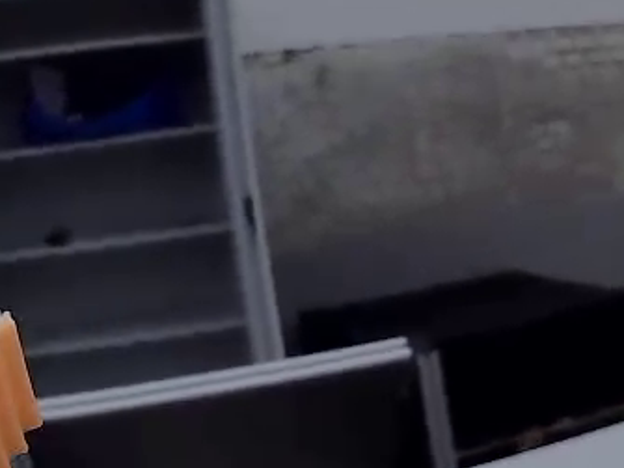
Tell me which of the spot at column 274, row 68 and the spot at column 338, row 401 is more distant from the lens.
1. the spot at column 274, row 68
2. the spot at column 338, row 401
1
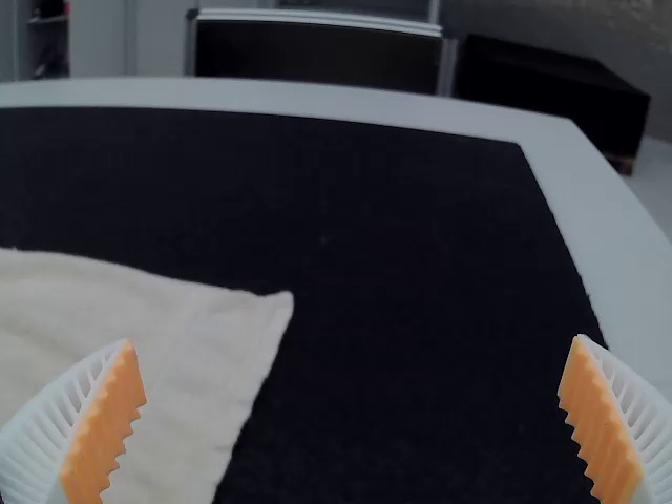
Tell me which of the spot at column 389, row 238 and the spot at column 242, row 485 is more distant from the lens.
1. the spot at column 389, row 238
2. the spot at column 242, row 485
1
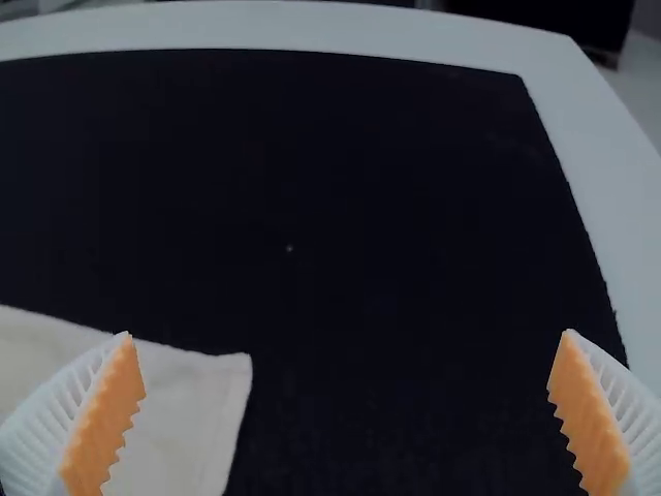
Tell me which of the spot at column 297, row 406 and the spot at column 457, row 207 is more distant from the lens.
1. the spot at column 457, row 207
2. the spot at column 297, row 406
1
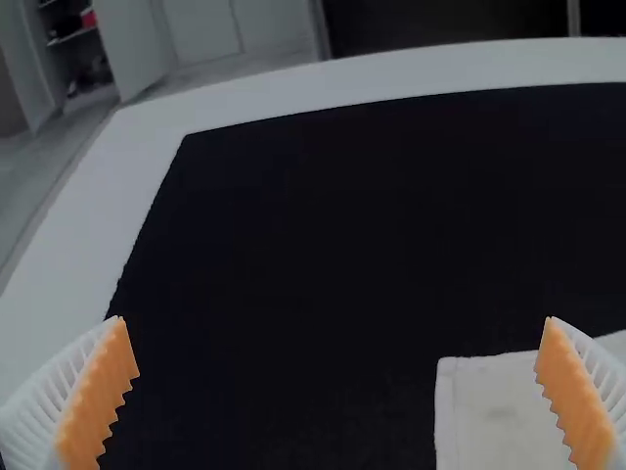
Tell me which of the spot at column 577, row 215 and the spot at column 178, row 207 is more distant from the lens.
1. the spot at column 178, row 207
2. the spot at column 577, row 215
1
